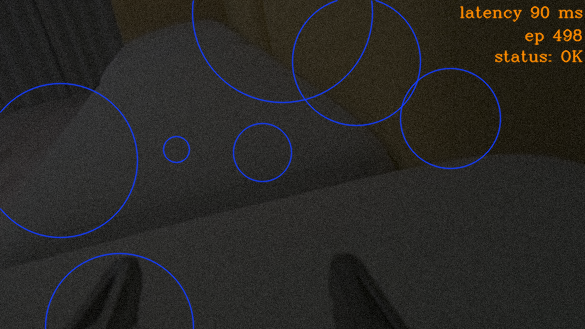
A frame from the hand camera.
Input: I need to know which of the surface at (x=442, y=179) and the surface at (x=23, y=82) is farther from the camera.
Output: The surface at (x=23, y=82).
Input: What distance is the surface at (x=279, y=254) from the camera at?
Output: 336 millimeters.
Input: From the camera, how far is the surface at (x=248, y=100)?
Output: 811 millimeters.
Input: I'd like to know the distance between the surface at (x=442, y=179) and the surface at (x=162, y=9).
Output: 2522 millimeters.
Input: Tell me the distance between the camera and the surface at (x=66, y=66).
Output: 3457 millimeters.
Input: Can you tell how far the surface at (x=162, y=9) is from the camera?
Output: 2642 millimeters.
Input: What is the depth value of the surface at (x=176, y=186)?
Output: 581 millimeters.
